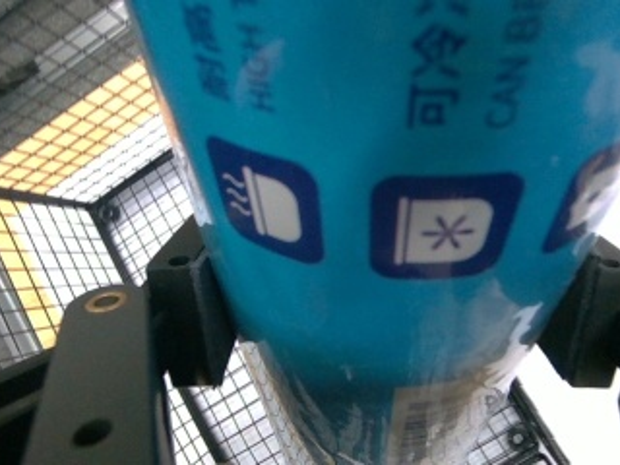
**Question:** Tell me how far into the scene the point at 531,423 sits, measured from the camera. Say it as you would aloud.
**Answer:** Twenty-seven centimetres.

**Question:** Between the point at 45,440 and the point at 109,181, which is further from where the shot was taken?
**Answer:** The point at 109,181.

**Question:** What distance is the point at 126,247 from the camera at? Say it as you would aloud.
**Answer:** Thirty-four centimetres.

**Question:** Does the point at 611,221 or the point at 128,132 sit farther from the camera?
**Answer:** The point at 128,132.

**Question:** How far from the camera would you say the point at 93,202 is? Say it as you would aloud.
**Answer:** Thirty-four centimetres.

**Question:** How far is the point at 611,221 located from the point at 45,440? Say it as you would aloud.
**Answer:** Thirty-two centimetres.

